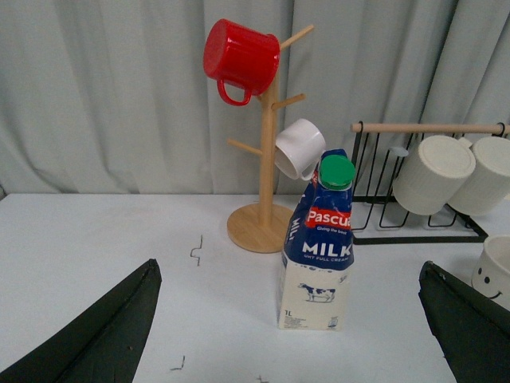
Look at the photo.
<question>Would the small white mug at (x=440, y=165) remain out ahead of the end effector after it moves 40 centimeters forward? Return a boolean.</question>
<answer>False</answer>
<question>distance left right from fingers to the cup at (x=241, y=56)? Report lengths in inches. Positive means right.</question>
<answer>-0.9</answer>
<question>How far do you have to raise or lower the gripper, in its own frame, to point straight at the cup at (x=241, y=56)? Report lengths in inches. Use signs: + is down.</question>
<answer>-1.1</answer>
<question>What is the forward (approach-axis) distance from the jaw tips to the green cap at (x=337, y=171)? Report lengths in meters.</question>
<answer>0.171</answer>
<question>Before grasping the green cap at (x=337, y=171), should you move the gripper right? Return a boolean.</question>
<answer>True</answer>
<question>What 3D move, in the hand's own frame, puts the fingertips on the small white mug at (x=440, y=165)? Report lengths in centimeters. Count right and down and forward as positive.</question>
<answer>23.6, 10.4, 30.3</answer>
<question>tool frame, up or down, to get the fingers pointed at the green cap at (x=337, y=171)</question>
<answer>down</answer>
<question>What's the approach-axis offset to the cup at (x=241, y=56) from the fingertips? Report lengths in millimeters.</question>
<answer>300</answer>
